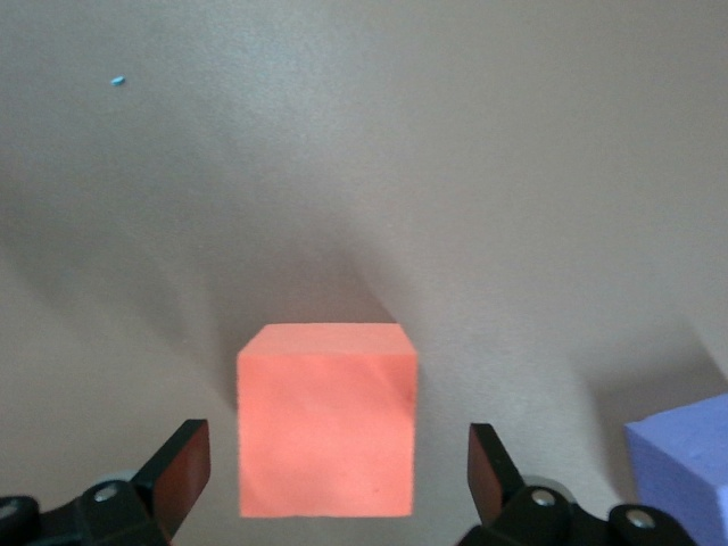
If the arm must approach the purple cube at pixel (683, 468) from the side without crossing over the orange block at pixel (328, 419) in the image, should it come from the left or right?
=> right
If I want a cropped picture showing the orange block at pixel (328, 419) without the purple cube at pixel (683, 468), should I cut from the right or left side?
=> right
